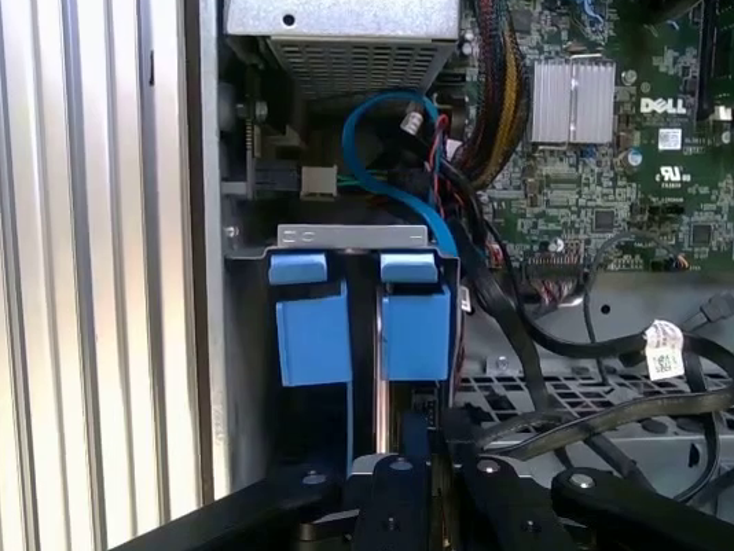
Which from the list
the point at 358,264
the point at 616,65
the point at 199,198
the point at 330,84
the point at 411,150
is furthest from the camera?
the point at 616,65

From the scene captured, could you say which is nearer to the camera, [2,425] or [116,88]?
[116,88]

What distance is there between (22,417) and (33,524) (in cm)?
6.8

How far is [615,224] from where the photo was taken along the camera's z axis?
29.6cm

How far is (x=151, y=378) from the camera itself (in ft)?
1.071

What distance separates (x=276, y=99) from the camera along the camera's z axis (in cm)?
18.0

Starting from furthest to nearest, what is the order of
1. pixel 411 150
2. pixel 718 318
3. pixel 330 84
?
1. pixel 718 318
2. pixel 411 150
3. pixel 330 84

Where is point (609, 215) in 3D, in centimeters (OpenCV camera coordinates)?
(13.5, -3.4, 29.5)

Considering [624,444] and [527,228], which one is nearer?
[624,444]

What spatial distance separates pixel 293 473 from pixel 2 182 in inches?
11.23

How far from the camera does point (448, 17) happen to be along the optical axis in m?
0.143

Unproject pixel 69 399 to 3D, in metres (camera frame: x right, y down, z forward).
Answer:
(-0.175, 0.073, 0.326)

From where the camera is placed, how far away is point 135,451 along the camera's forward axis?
1.092ft

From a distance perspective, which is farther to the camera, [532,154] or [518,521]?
[532,154]

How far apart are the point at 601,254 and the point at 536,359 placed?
0.123 m

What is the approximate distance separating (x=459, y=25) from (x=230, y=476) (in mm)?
142

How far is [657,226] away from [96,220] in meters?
0.317

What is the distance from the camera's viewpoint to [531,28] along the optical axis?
0.916ft

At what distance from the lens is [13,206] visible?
0.309 meters

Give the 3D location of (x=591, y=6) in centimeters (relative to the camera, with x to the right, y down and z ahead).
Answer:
(11.8, -14.2, 27.6)

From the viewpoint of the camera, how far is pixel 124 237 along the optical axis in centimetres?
31.4

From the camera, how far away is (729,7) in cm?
26.4
